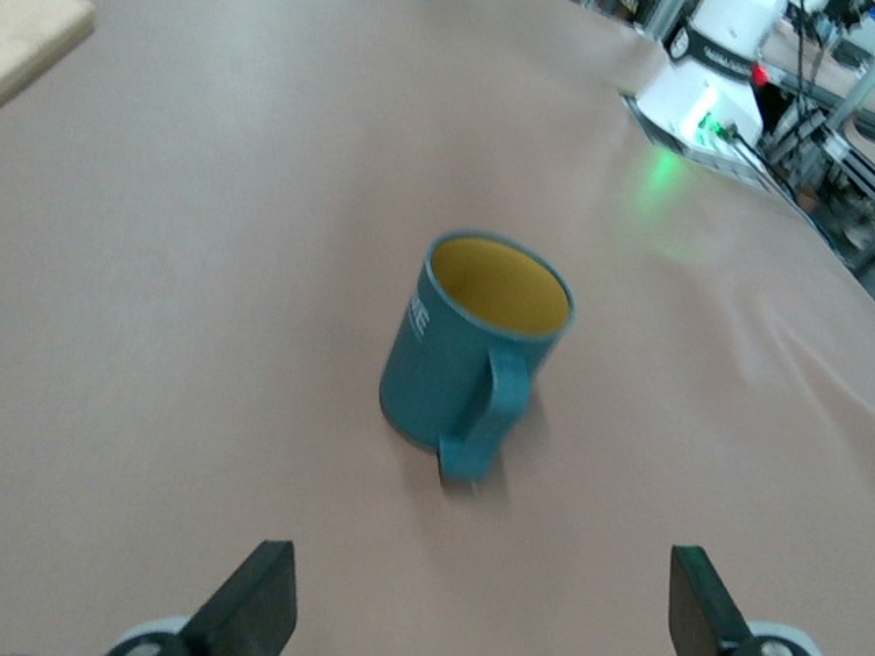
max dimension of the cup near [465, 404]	12 cm
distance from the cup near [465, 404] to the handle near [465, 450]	2 cm
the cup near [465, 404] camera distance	32 cm
